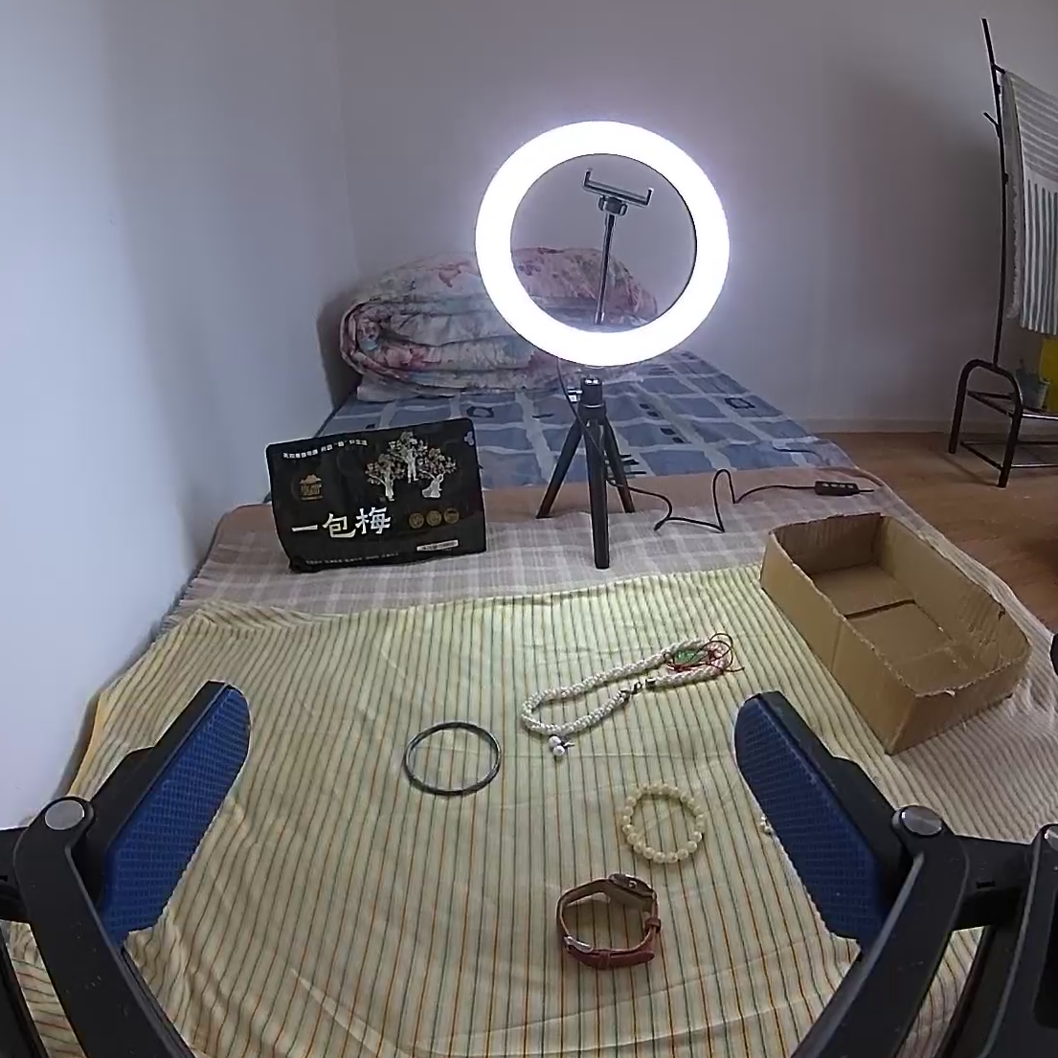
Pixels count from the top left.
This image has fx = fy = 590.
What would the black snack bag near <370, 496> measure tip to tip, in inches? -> 9.2
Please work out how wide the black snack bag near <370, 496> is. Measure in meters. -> 0.149
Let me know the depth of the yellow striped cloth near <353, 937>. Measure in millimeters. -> 280
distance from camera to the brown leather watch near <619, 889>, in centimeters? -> 28.8
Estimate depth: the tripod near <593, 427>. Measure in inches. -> 25.4
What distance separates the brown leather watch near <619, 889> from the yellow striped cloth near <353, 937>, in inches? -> 6.3
